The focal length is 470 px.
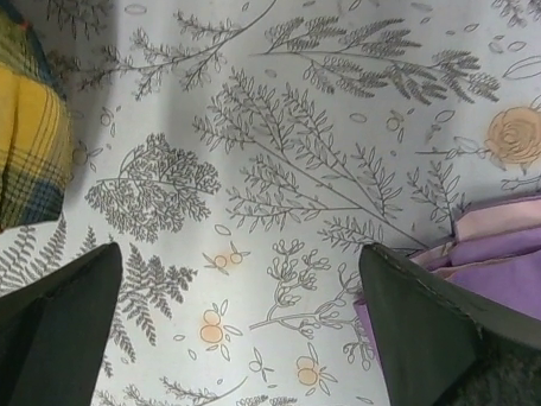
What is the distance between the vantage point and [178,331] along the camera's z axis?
10.34 inches

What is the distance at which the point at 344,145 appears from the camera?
0.753 ft

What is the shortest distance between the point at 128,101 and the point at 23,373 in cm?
17.8

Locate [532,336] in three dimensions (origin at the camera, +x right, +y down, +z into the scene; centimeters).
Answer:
(4.2, 2.2, 7.8)

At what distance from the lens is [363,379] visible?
10.06 inches

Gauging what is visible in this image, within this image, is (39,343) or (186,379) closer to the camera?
(39,343)

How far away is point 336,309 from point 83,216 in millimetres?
147

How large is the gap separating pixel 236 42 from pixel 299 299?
0.136 metres

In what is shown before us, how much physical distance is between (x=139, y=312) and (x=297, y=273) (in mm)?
94

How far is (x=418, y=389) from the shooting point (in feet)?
0.345

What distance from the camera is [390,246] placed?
0.238 meters

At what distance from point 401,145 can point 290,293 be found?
9.5 centimetres

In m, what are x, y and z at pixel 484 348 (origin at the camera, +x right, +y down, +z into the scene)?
(0.034, 0.023, 0.076)

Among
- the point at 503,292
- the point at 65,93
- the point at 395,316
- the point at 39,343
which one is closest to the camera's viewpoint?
the point at 39,343

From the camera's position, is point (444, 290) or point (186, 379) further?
point (186, 379)

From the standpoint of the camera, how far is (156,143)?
240mm

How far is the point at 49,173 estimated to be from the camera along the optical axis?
0.721 feet

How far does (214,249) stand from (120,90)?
0.319ft

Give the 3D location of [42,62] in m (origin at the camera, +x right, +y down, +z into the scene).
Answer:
(-0.102, -0.063, 0.199)

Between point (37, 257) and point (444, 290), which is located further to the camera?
point (37, 257)

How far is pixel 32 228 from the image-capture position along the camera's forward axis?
10.23 inches

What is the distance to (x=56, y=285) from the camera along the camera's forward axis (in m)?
0.103

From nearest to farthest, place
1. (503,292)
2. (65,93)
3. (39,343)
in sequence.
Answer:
(39,343), (503,292), (65,93)
